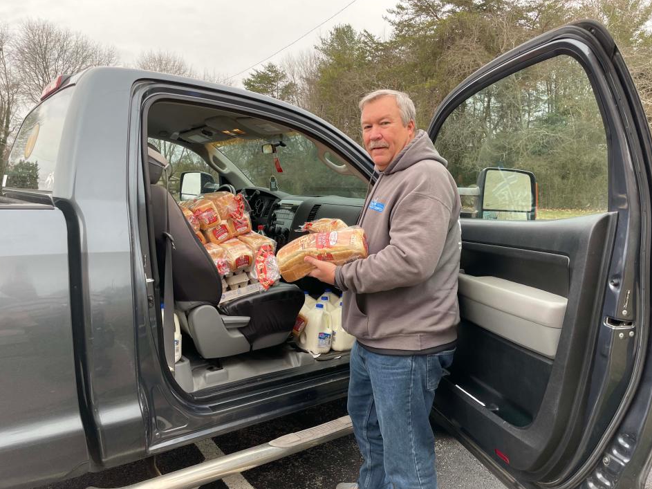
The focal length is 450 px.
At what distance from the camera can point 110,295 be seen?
146 centimetres

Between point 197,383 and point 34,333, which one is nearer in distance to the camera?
point 34,333

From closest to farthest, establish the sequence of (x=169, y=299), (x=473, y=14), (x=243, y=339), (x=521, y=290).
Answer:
(x=521, y=290)
(x=169, y=299)
(x=243, y=339)
(x=473, y=14)

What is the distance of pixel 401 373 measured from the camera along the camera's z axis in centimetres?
157

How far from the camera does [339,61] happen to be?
1937 centimetres

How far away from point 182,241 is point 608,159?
5.54 ft

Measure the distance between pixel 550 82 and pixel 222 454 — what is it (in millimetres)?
2389

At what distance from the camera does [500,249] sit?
5.71 ft

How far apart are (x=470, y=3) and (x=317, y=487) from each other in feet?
57.1

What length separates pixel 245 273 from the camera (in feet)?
8.34

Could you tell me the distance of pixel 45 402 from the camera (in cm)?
137

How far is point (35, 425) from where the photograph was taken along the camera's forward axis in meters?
1.37

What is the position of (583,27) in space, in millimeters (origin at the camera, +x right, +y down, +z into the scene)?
(813, -686, 1405)

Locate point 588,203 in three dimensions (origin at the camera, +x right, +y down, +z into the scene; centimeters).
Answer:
(89, -14, 150)

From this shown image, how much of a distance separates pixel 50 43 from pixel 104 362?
16.7m

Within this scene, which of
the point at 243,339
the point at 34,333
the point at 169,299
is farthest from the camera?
the point at 243,339

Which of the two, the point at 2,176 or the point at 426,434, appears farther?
the point at 2,176

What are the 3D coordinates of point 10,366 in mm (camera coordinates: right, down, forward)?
(-924, 356, 1305)

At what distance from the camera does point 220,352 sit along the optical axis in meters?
2.25

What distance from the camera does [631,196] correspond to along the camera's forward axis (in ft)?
4.26

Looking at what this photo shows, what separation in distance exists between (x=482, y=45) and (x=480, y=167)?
1410 cm

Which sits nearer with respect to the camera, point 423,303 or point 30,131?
point 423,303

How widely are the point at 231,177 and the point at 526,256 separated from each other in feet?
9.89
